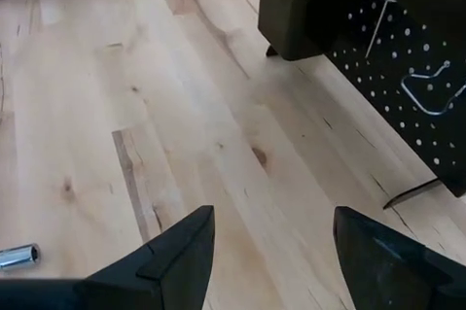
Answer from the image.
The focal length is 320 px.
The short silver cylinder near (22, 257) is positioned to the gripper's left.
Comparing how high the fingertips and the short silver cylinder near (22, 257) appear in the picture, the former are higher.
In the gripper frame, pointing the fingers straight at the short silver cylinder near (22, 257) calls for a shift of 18.1 cm to the left and 9.6 cm down.
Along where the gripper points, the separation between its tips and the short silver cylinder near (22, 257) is 10.2 cm.
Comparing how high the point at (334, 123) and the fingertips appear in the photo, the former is higher.
